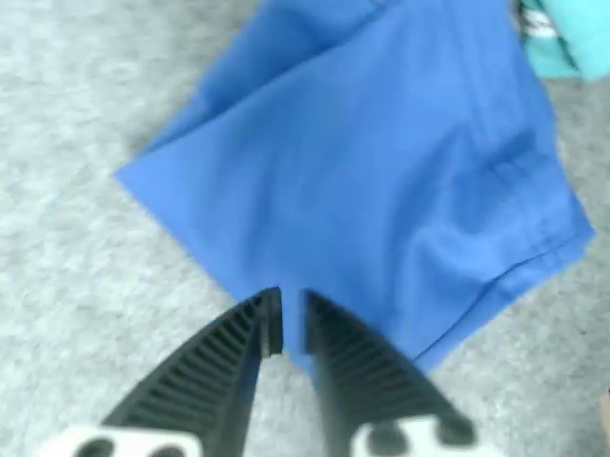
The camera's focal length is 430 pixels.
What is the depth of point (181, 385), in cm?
9.1
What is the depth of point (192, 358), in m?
0.099
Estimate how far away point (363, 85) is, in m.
0.189
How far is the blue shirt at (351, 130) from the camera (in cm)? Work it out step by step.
Real size ≈ 17.3 cm
Edges: (247, 23), (516, 299)
Size in pixels = sqrt((516 - 247)^2 + (299 - 23)^2) = 385 px
Depth = focal length * real size / size in pixels = 430 * 17.3 / 385 = 19.3 cm
